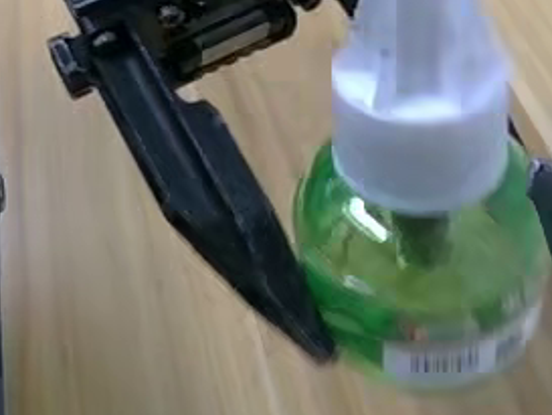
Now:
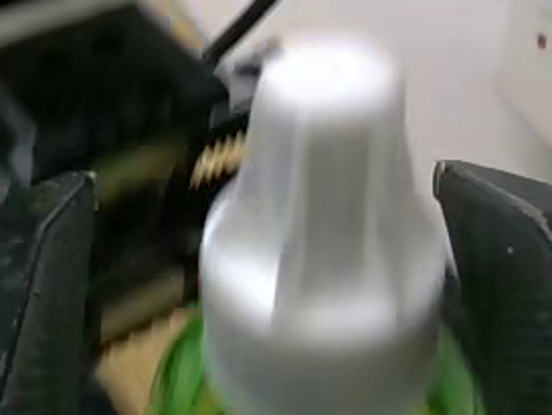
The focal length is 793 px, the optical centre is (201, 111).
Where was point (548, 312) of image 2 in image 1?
on the gripper
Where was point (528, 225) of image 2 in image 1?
on the gripper
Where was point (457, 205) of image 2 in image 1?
on the gripper
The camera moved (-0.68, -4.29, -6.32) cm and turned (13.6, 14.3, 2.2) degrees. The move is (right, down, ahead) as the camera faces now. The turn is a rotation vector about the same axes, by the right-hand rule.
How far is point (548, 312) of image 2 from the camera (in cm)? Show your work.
Same point in image 1: it moves with the camera, so can't triangulate
Depth ≈ 7.2 cm
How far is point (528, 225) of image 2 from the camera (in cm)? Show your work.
Same point in image 1: it moves with the camera, so can't triangulate
Depth ≈ 7.7 cm
